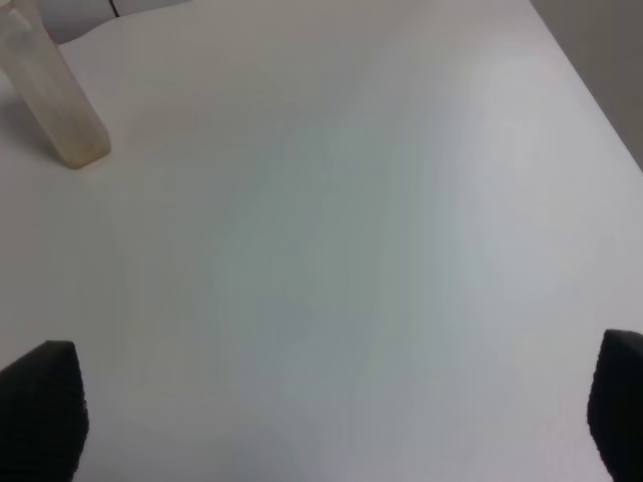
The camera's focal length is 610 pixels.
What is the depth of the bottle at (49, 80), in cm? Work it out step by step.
Physical size ≈ 4.1 cm
Edge pixels: (22, 96), (69, 70)
Size in the image = √((69 − 22)² + (96 − 70)²) = 54 px
Distance = focal length × physical size ÷ size in the image = 610 × 4.1 ÷ 54 = 46.3 cm
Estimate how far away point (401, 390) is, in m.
0.375
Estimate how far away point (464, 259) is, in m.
0.431
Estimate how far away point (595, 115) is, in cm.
51.0
